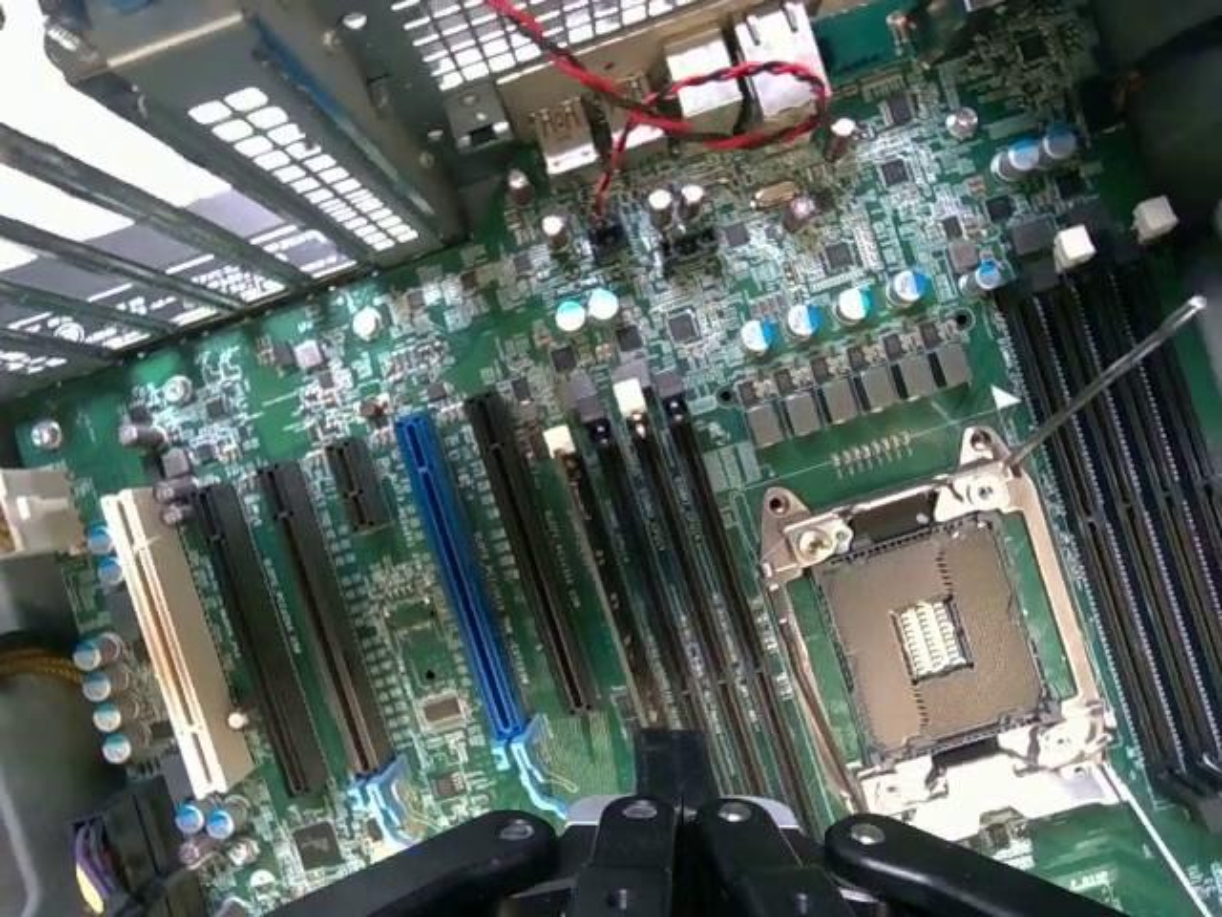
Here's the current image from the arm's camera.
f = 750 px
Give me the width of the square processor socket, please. I'd estimate 1.9 inches.
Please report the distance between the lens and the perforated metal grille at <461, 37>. Around 6.0 inches.
